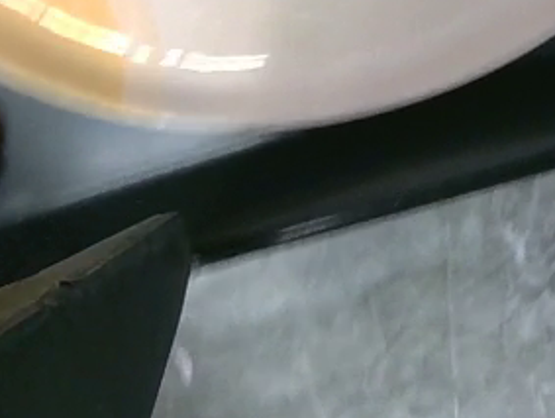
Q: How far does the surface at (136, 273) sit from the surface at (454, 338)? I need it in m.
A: 0.088 meters
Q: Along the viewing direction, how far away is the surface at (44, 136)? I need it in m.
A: 0.186 meters
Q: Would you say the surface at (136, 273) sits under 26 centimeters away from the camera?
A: yep
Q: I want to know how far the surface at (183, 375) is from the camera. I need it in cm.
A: 21.1 centimeters
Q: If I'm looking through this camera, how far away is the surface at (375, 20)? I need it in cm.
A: 14.9 centimeters
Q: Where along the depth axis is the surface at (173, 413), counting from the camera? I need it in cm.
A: 21.7 centimeters
